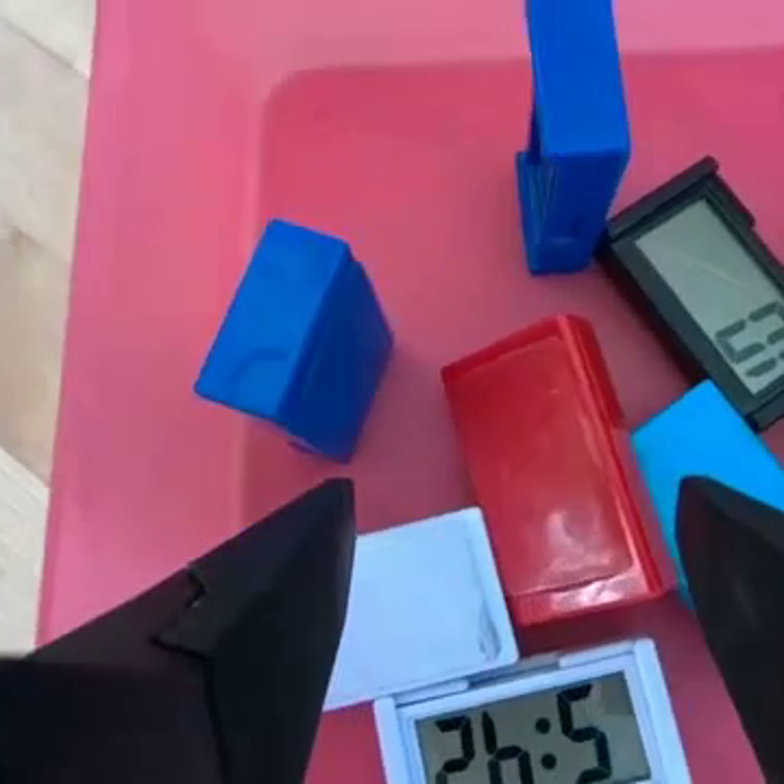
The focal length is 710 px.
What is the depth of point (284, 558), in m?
0.077
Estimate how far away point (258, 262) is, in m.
0.125
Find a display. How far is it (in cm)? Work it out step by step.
Pixel: (754, 336)
Opposite edges: (667, 345), (774, 259)
Size in pixels = √((774 - 667)² + (345 - 259)²) = 137 px
Real size ≈ 3.3 cm
Distance = focal length × real size / size in pixels = 710 × 3.3 / 137 = 17.1 cm
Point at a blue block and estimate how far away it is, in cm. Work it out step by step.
Pixel: (303, 340)
Opposite edges: (272, 421), (348, 249)
Size in pixels = √((348 - 272)² + (421 - 249)²) = 188 px
Real size ≈ 3.3 cm
Distance = focal length × real size / size in pixels = 710 × 3.3 / 188 = 12.5 cm
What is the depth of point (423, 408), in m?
0.182
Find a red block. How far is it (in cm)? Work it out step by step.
Pixel: (532, 395)
Opposite edges: (509, 339), (597, 608)
Size in pixels = √((597 - 509)² + (608 - 339)²) = 283 px
Real size ≈ 5.9 cm
Distance = focal length × real size / size in pixels = 710 × 5.9 / 283 = 14.8 cm
